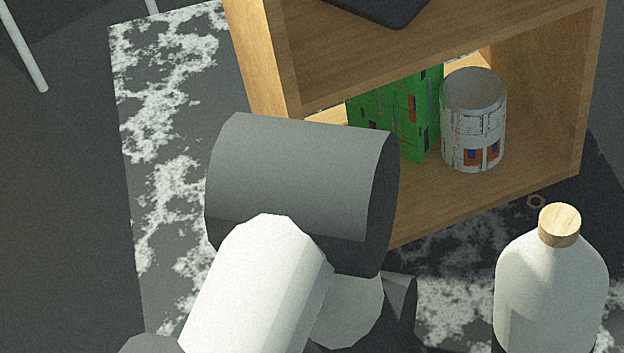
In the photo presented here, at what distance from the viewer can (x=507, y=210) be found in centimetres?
104.7

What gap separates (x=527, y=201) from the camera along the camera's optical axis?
3.410ft

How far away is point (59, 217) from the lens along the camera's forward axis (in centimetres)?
228.0

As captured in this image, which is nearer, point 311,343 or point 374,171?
point 374,171

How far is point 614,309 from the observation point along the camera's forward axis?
954mm

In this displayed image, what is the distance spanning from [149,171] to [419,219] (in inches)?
13.91

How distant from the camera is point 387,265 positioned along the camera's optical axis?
102.3cm

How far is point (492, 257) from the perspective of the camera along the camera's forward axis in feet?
3.320

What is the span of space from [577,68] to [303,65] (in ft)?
0.979

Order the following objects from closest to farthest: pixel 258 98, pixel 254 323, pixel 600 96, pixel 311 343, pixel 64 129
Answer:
1. pixel 254 323
2. pixel 311 343
3. pixel 258 98
4. pixel 600 96
5. pixel 64 129

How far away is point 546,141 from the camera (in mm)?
1084

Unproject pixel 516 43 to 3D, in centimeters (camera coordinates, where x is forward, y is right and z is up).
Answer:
(106.2, 23.8, 15.6)

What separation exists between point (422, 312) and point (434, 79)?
0.259m

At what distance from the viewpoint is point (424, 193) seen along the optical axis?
1.060m

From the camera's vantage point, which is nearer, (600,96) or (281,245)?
(281,245)

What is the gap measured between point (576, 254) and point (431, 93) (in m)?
0.389

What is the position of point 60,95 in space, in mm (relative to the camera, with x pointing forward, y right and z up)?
(2547, -703, 225)

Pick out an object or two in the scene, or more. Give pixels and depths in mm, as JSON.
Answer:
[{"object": "can", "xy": [472, 118], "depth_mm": 989}, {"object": "bottle", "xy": [549, 288], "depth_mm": 686}]
